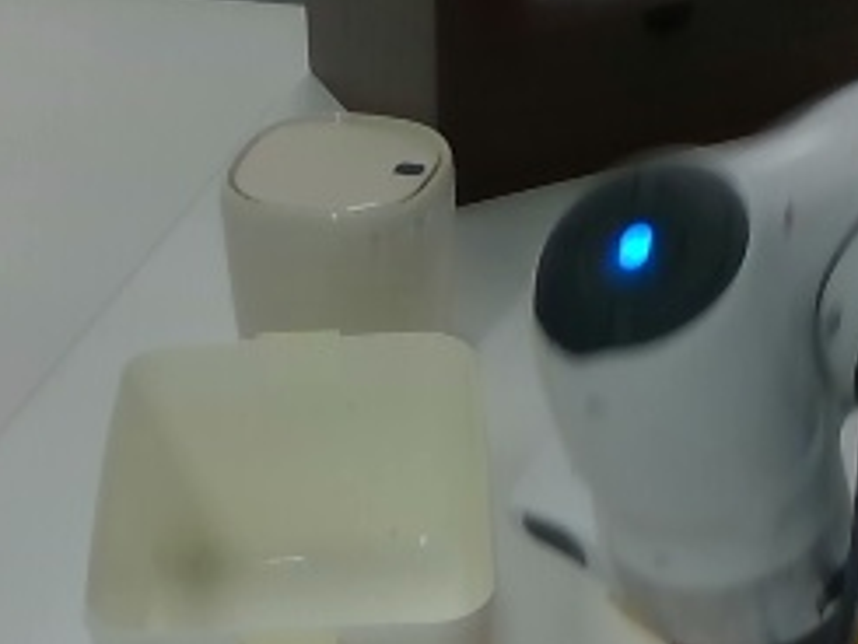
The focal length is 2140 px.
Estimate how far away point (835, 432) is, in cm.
72.1
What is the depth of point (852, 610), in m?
0.782
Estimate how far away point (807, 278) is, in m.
0.660
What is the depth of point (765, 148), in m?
0.665
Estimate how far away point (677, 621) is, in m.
0.749
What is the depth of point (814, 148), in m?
0.664
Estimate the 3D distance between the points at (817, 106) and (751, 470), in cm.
12.4
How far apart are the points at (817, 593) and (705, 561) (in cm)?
5.2
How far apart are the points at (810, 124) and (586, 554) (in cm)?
18.2
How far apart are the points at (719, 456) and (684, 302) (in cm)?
5.7
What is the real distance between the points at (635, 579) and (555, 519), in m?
0.047
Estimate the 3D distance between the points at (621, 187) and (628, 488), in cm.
9.6
